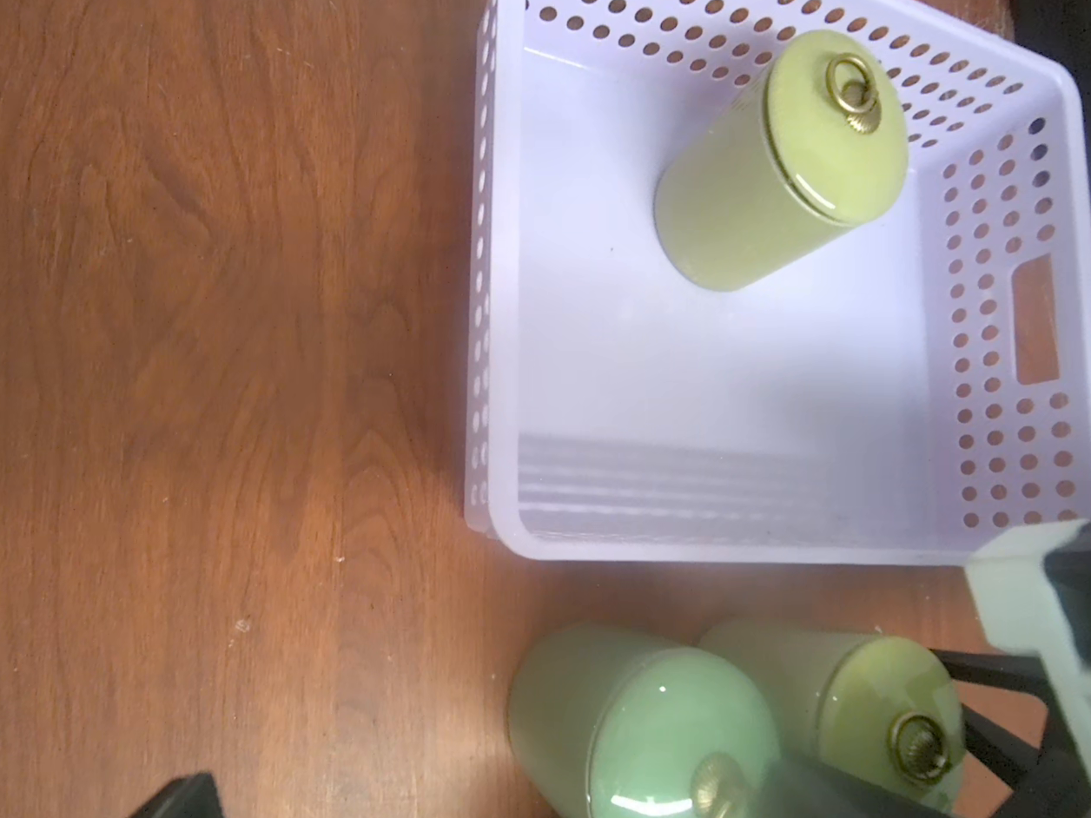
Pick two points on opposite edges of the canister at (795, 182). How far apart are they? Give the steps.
True size ≈ 7.4 cm
Edges: (725, 111), (844, 233)
Size in pixels = √((844 - 725)² + (233 - 111)²) = 170 px
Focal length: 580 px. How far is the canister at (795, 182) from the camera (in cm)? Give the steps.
Depth = focal length × true size / size in pixels = 580 × 7.4 / 170 = 25.2 cm
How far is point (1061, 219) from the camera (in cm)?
32.4
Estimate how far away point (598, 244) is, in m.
0.308
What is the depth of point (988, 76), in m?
0.332
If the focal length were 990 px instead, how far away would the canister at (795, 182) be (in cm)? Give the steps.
Depth = focal length × true size / size in pixels = 990 × 7.4 / 170 = 43.1 cm
